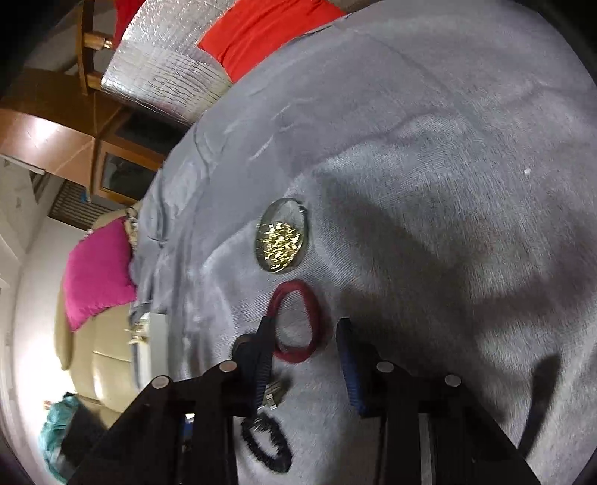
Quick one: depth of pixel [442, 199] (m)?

0.104 meters

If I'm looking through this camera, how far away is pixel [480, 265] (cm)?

8.3 centimeters

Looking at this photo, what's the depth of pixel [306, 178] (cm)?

17.2 centimeters

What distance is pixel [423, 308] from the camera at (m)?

0.096 meters

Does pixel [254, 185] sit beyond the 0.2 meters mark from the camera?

yes

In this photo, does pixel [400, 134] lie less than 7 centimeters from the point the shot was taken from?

no

